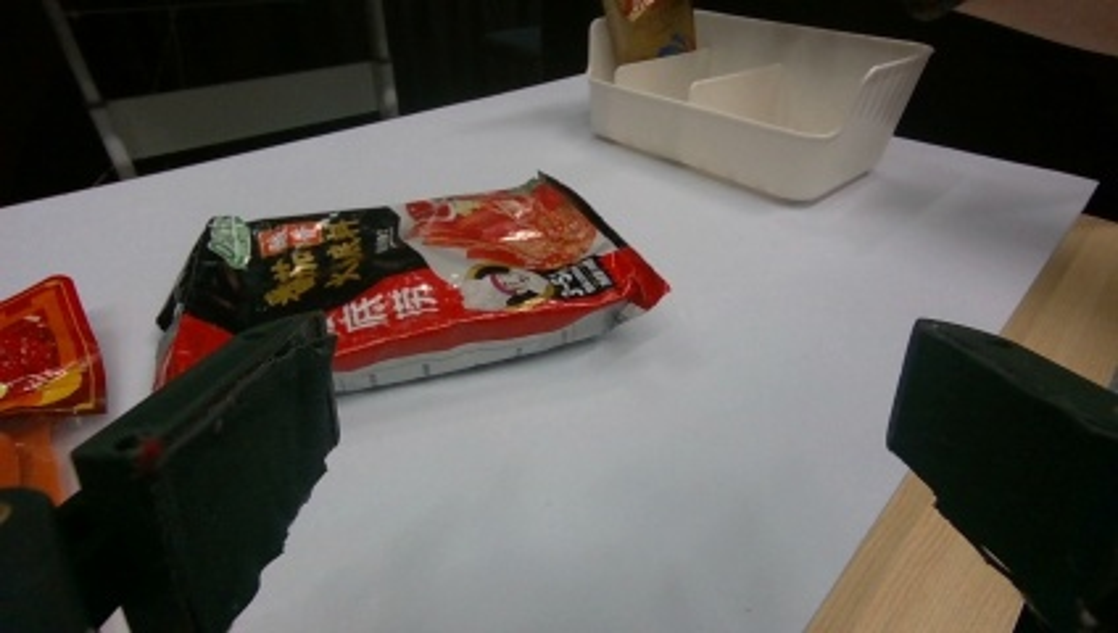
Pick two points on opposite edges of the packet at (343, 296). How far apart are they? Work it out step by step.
Real size ≈ 22.2 cm
Edges: (158, 320), (640, 258)
Size in pixels = sqrt((640 - 158)^2 + (320 - 258)^2) = 486 px
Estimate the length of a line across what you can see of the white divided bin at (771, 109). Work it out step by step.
Real size ≈ 23.4 cm
Edges: (591, 82), (896, 127)
Size in pixels = sqrt((896 - 591)^2 + (127 - 82)^2) = 308 px
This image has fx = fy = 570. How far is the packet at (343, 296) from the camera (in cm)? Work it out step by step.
Distance = focal length * real size / size in pixels = 570 * 22.2 / 486 = 26.0 cm
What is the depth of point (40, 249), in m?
0.335
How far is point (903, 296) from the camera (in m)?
0.311
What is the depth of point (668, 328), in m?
0.284
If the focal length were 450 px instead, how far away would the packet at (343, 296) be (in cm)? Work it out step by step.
Distance = focal length * real size / size in pixels = 450 * 22.2 / 486 = 20.6 cm
